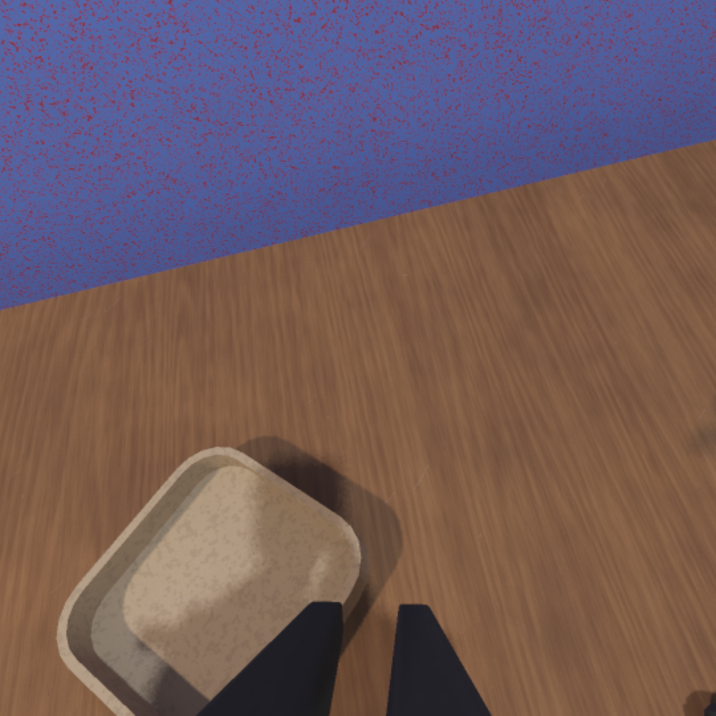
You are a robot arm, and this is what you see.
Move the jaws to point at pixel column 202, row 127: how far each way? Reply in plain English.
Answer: About 5.8 inches to the left and 3.0 inches up.
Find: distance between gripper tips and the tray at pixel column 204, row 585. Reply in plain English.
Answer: My estimate: 8.2 inches.
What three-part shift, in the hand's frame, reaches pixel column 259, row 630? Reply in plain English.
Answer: It's 2.8 inches to the left, 5.4 inches down and 4.5 inches forward.
